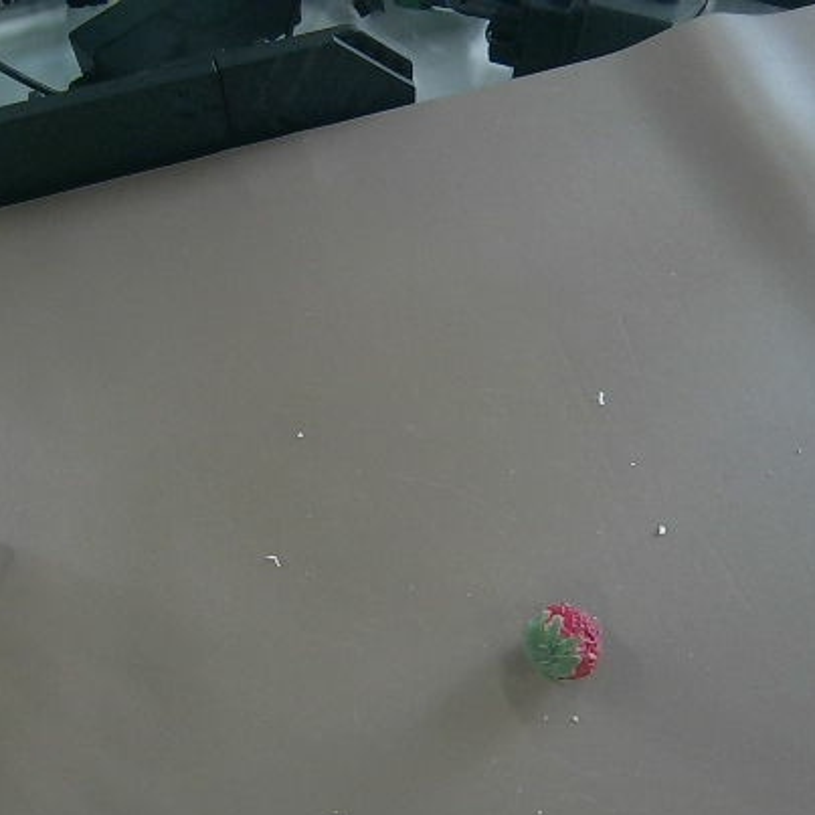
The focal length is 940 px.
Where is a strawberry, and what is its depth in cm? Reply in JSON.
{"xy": [563, 638], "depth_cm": 38.4}
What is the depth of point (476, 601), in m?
0.420
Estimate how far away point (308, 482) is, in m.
0.441
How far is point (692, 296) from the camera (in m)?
0.480
